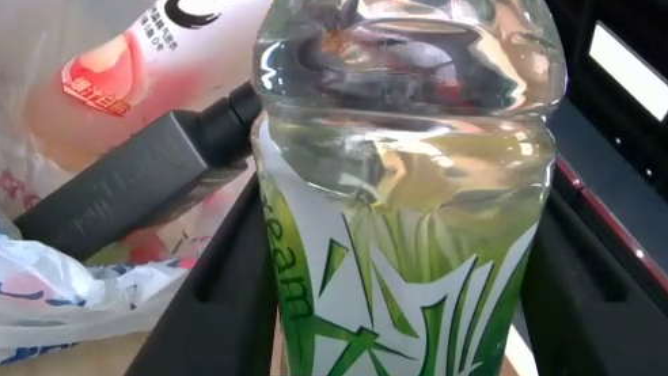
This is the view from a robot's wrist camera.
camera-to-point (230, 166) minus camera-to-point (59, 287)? 2.9 inches
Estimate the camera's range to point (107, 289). 6.6 inches
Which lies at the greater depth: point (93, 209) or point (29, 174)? point (29, 174)
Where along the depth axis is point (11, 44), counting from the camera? 10.3 inches
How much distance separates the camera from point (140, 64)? 10.8 inches
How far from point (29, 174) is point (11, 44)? 3.0 inches
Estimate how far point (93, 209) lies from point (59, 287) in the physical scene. 2.7 inches
